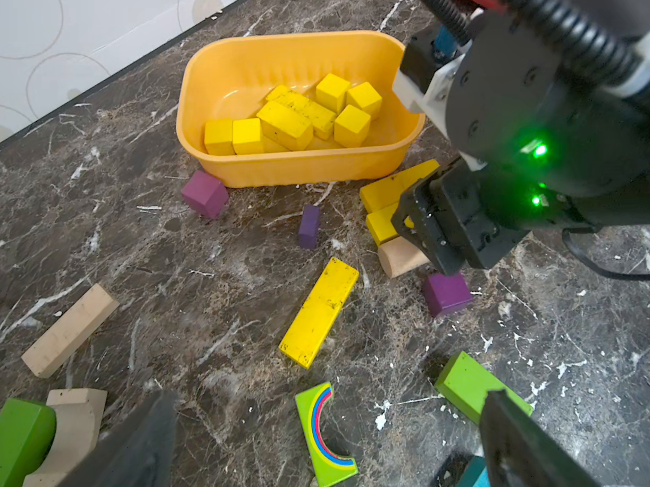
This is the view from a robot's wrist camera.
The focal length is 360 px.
If this image were rotated 180 degrees, on which side of the green block near [18, 443] would the yellow bar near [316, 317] be, right or left?
=> left
If y increases upward from the bottom of the image, is the y of the green block near [18, 443] minus the y of the yellow bar positive or negative?
=> negative
Knock the green block near [18, 443] into the yellow bar: which way does the yellow bar go on camera, right or left?
=> right
